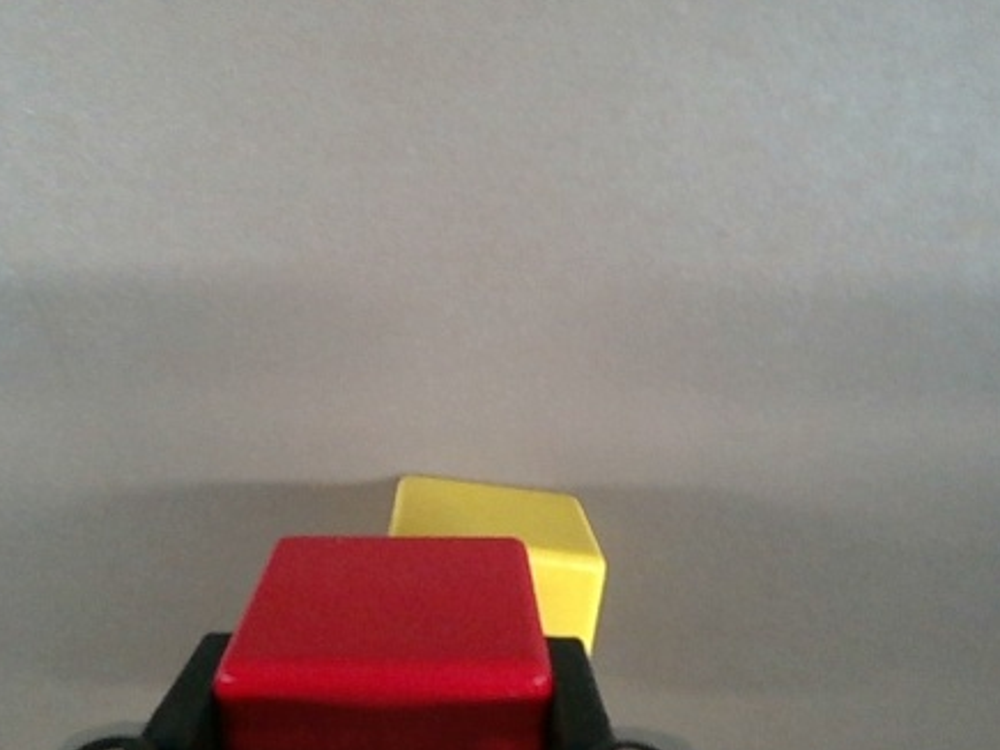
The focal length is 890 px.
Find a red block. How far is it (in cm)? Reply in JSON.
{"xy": [382, 682], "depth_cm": 13.1}
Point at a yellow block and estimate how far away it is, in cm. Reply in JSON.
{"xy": [433, 509], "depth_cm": 22.9}
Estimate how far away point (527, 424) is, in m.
0.247
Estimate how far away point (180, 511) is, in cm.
25.4
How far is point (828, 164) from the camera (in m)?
0.234
